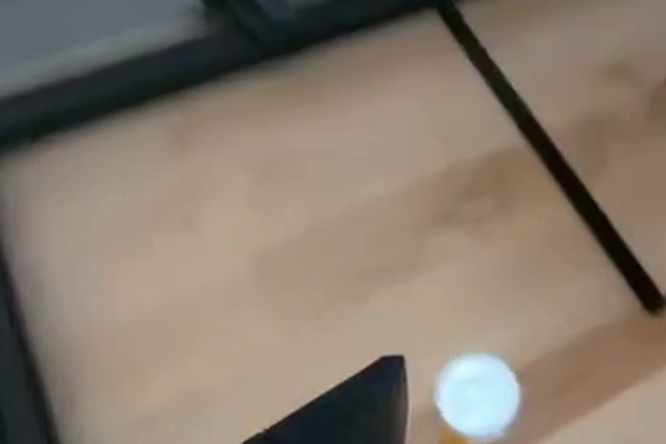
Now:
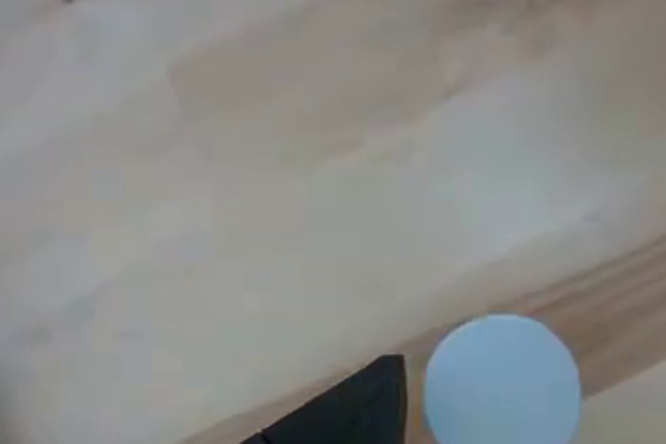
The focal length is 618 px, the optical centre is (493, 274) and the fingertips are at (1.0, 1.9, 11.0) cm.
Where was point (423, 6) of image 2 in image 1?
[413, 214]
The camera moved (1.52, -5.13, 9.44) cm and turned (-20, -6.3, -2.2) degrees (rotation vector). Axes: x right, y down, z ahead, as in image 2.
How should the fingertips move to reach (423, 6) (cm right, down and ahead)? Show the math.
In image 1: (413, 214)
Lens distortion: small
With the camera's turn undone = (413, 214) rotated by (20, 6.3, 2.2) degrees = (484, -22)
Disparity in x = 484 − 423 = 61 px
Pixels from centre = 484 − 493 = -9 px
Depth = (focal length × move right − pixels from centre × move ahead) / disparity = (618 × 1.52 − (-9) × 9.44) / 61 = (939.36 − (-84.96)) / 61 = 1024.32 / 61 = 16.8 cm
Right of the camera = (x − centre x) × depth / focal length = (423 − 493) × 16.8 / 618 = -1.9 cm
Down from the camera = (y − centre y) × depth / focal length = (6 − 274) × 16.8 / 618 = -7.3 cm
From the fingertips = (right, down, depth) − fingertips = (-1.9, -7.3, 16.8) − (1.0, 1.9, 11.0) = (-2.9, -9.2, 5.8) cm
Would the fingertips close on that exact spot? no
